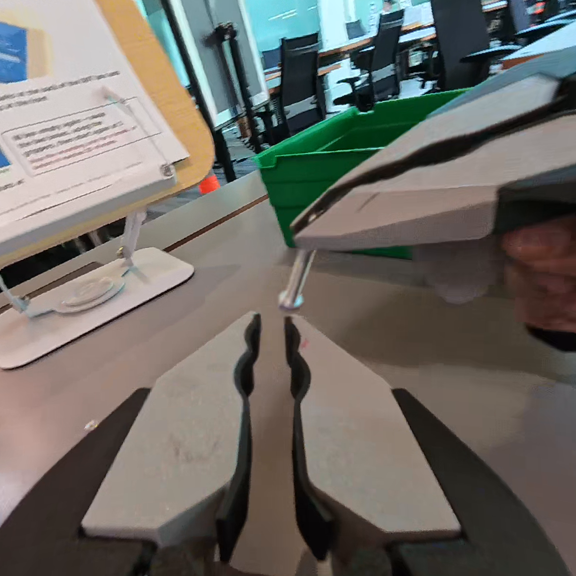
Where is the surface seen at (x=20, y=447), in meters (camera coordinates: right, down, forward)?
(-0.194, 0.117, 0.252)

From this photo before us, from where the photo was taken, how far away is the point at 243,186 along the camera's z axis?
76.1 cm

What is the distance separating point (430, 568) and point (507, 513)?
0.019m

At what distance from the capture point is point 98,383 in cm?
30.2

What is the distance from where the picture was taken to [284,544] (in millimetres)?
160

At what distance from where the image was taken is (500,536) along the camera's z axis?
5.8cm

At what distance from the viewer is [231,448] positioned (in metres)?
0.073

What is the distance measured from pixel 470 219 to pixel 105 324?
14.59 inches

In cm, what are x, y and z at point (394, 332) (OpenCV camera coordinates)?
(7.8, 3.6, 28.3)

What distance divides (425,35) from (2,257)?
474.2 cm

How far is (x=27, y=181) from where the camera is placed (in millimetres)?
321

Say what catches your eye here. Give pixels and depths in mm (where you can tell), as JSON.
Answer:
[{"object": "white stand", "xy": [96, 296], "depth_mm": 431}, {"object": "green bin", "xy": [316, 173], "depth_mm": 378}, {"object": "small nut", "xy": [90, 425]}, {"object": "bolt", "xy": [296, 278], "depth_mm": 152}]

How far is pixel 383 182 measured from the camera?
134 millimetres

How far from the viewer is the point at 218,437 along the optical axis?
0.076 metres
